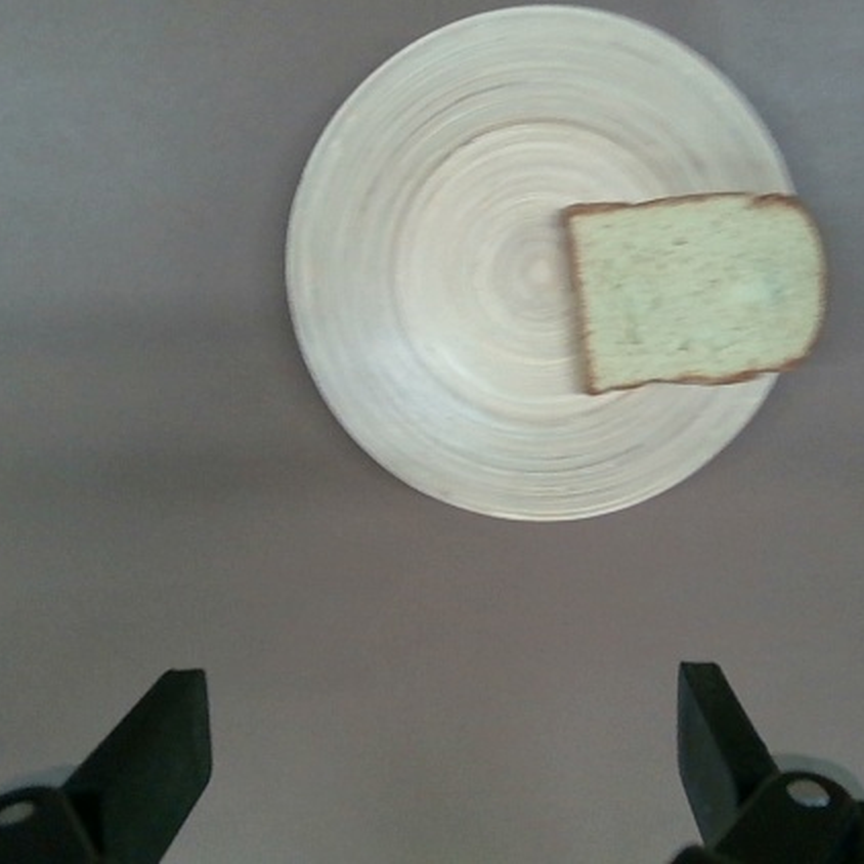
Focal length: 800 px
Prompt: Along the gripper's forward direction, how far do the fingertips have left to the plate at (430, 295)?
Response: Around 34.4 cm.

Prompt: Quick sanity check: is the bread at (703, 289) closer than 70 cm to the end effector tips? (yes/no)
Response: Yes.

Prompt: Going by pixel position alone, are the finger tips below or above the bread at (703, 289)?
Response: Below.

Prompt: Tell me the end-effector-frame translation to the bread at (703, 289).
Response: 13.0 cm right, 8.9 cm up, 30.8 cm forward.

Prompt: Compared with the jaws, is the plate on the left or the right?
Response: Left.

